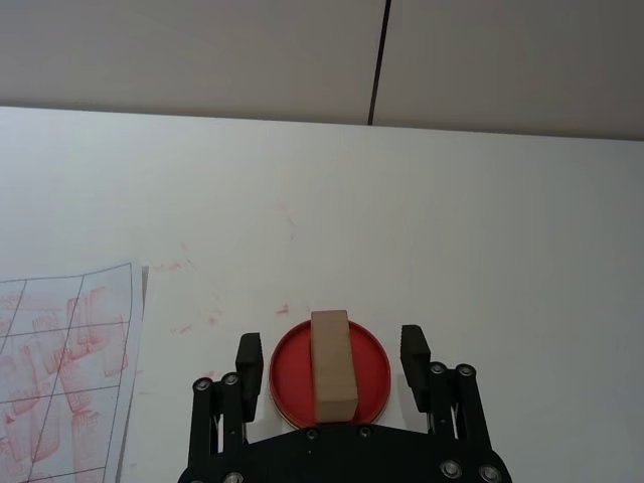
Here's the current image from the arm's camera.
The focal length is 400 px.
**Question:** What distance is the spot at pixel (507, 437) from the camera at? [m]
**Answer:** In this image, the depth of the spot at pixel (507, 437) is roughly 0.23 meters.

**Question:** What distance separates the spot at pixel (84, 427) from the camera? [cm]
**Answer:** The distance between the lens and the spot at pixel (84, 427) is 21 centimeters.

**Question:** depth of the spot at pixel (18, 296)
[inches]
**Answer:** In camera coordinates, the spot at pixel (18, 296) has a depth of 10 inches.

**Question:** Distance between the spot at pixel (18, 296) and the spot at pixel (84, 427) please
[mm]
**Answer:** From the spot at pixel (18, 296) to the spot at pixel (84, 427) it is 100 millimeters.

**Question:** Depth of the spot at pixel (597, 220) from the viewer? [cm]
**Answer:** The distance from the camera to the spot at pixel (597, 220) is 34 centimeters.

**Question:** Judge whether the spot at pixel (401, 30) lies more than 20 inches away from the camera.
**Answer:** no

